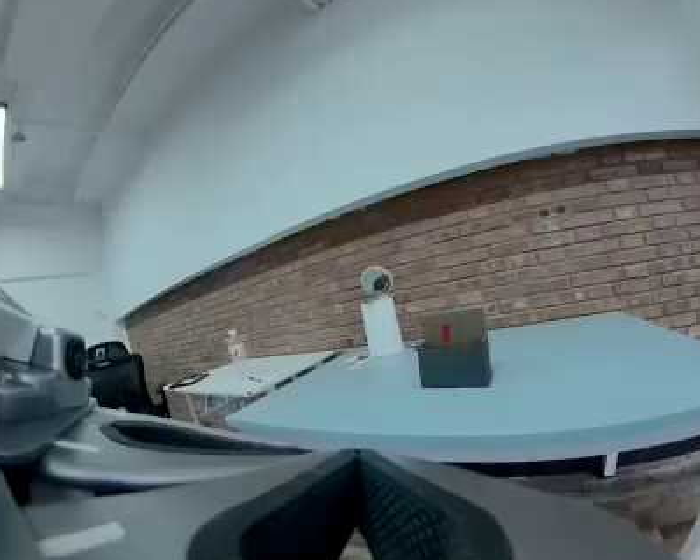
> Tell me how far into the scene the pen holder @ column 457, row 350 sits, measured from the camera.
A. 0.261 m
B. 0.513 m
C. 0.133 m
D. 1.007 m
B. 0.513 m
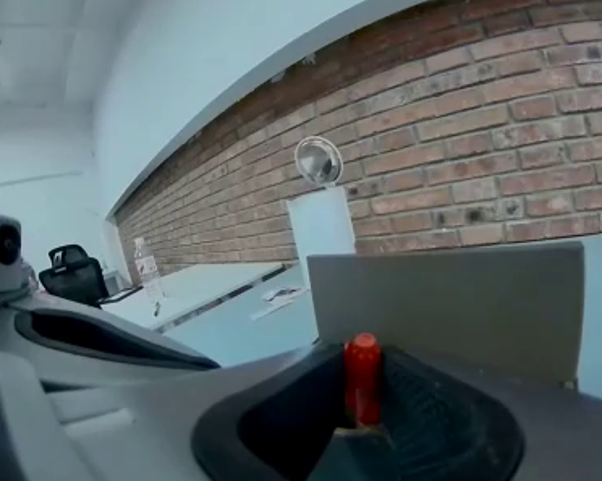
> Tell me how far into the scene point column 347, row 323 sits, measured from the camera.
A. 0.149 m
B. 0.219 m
A. 0.149 m
